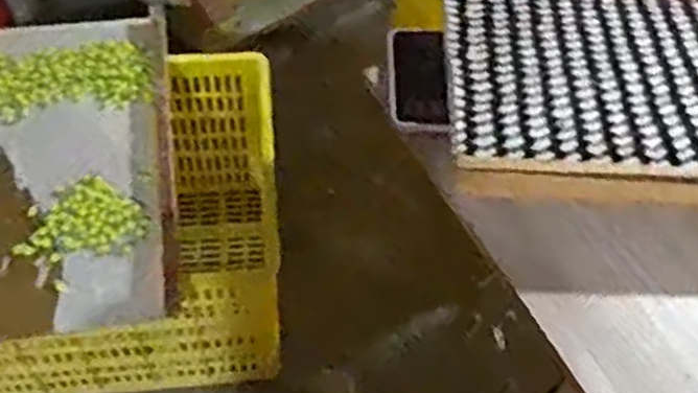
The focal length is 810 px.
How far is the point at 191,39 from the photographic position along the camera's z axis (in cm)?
168.9

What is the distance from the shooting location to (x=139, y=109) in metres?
1.304

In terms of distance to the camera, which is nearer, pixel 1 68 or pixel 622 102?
pixel 622 102

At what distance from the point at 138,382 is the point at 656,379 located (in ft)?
3.013

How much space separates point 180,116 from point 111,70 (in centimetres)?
18.8

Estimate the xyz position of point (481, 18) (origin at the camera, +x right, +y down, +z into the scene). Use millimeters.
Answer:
(161, -217, 973)

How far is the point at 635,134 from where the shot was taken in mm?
868

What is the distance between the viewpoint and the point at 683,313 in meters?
0.802

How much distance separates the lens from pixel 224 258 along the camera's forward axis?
1528 millimetres

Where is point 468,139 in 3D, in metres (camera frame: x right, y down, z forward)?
(0.127, -0.060, 0.851)

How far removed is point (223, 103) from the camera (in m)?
1.465

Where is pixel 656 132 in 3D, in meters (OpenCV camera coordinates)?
(0.335, -0.070, 0.871)

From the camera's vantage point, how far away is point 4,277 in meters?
1.132

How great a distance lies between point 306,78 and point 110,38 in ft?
2.304

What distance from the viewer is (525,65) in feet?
3.059

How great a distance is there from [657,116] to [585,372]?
300 millimetres

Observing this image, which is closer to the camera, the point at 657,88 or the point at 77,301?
the point at 657,88

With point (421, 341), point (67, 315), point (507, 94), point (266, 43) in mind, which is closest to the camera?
point (507, 94)

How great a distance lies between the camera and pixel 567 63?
0.938 metres

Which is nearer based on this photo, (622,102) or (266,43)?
(622,102)

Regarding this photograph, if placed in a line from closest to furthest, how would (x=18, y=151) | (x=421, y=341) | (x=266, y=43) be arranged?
(x=18, y=151) → (x=421, y=341) → (x=266, y=43)

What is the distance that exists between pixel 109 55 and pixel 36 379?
0.545 m

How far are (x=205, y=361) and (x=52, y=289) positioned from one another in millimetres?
334
